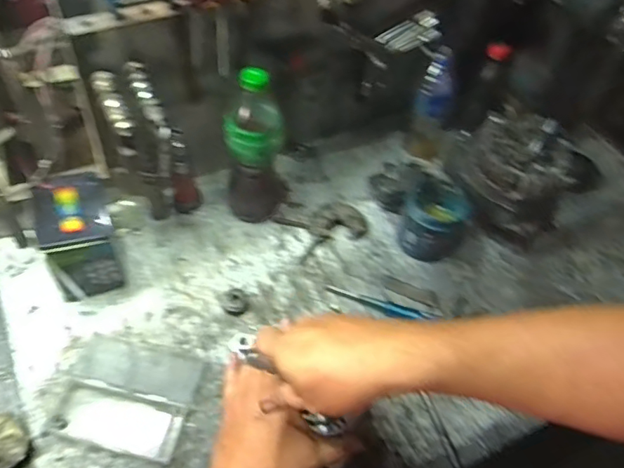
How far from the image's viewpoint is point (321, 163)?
97.7 centimetres

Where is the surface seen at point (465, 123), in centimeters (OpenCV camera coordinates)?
(30.0, -21.8, 105.2)

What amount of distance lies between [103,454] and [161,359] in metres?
0.131

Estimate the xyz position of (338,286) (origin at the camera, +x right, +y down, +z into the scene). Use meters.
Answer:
(0.040, 0.080, 0.830)

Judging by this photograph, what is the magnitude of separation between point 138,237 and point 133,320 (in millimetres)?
150

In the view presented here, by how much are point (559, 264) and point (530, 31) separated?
16.01 inches

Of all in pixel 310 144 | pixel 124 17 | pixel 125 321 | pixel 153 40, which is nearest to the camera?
pixel 124 17

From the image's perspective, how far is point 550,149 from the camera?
83.2 centimetres

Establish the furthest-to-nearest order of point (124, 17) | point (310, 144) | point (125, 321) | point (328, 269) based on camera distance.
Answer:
point (310, 144) > point (328, 269) > point (125, 321) > point (124, 17)

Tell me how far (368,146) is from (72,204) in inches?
21.94

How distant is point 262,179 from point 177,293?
0.214 meters

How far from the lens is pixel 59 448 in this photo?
65.6cm

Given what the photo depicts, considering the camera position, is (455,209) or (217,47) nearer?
(217,47)

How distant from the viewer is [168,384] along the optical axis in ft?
2.290

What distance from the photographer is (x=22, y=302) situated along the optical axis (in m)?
0.765

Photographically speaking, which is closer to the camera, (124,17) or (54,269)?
(124,17)

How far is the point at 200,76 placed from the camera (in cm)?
74.0

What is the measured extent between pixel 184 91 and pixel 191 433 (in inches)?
18.32

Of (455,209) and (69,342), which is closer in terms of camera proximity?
(69,342)

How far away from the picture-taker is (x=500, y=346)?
403 mm

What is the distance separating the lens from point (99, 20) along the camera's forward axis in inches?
23.21

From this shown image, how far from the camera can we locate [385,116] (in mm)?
1003

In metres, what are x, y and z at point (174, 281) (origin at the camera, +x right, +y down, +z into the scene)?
(-0.211, 0.072, 0.811)
